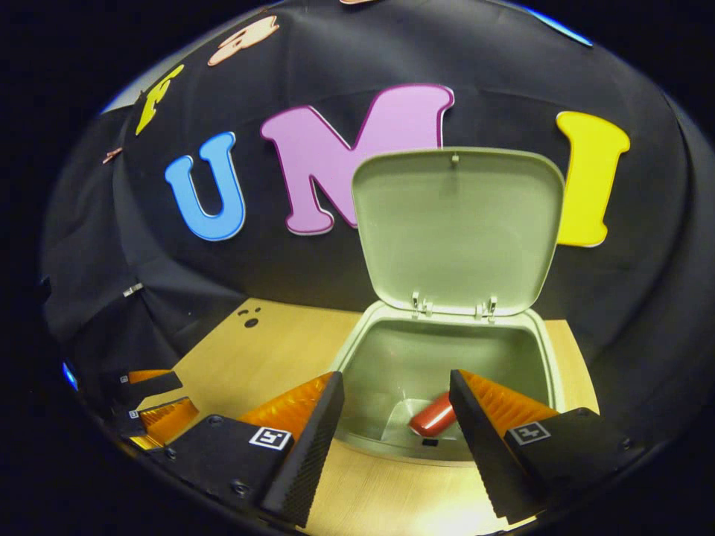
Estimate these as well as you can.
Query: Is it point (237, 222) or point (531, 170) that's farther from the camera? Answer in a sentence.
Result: In terms of distance to the camera, between point (237, 222) and point (531, 170) the larger belongs to point (237, 222).
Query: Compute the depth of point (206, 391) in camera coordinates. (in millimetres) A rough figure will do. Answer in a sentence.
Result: Relative to the camera, point (206, 391) sits at a depth of 470 mm.
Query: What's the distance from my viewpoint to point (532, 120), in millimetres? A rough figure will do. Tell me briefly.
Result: Point (532, 120) has a depth from the camera of 209 mm.
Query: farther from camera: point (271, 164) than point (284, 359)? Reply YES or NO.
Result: NO.
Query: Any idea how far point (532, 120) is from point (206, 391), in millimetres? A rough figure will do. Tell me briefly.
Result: Going straight from point (532, 120) to point (206, 391) covers 958 mm.
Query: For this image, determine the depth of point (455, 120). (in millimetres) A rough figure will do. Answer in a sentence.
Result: Relative to the camera, point (455, 120) sits at a depth of 264 mm.
